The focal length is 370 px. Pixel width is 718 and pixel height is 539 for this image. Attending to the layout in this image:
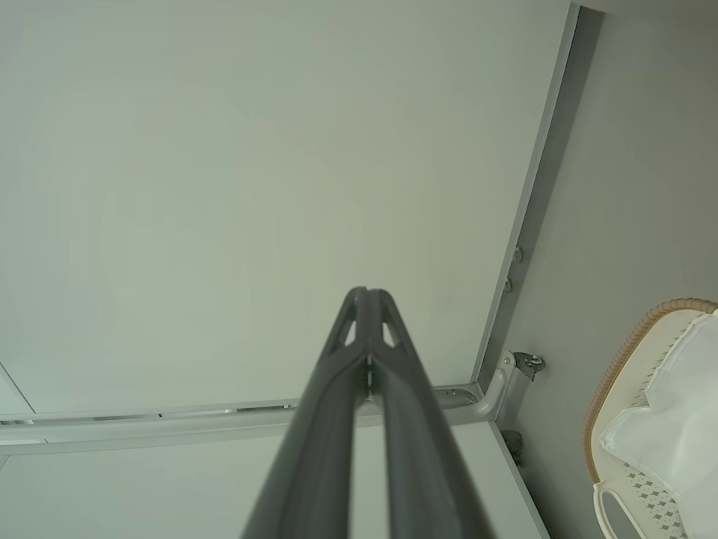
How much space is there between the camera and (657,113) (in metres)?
0.52

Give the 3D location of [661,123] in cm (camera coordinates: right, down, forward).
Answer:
(42.7, -20.7, 50.9)

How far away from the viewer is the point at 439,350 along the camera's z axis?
3.144 feet

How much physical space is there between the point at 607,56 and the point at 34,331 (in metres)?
1.23

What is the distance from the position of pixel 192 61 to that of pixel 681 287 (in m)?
0.78

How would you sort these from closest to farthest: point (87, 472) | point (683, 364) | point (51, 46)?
point (683, 364) < point (51, 46) < point (87, 472)

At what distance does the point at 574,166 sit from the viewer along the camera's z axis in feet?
2.28

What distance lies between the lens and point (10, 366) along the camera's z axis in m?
0.81

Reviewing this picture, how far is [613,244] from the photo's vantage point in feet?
2.00

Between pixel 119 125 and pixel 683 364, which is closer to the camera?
pixel 683 364

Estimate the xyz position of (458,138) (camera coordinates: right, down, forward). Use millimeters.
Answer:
(182, -237, 670)

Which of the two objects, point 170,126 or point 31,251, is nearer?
point 170,126

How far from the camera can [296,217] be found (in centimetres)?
71.8

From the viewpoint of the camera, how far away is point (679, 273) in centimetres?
49.6

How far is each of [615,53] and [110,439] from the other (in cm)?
126.5

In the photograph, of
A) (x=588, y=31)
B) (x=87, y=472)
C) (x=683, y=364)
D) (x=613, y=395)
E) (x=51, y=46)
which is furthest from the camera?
(x=87, y=472)

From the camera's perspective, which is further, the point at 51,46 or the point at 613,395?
the point at 51,46

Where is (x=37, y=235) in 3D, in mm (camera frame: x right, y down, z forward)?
(-595, -63, 659)

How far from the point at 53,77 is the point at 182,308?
18.13 inches

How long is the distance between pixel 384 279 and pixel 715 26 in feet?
2.08

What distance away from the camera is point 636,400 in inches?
17.58

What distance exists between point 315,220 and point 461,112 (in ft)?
1.08

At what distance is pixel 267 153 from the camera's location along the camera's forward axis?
0.65m
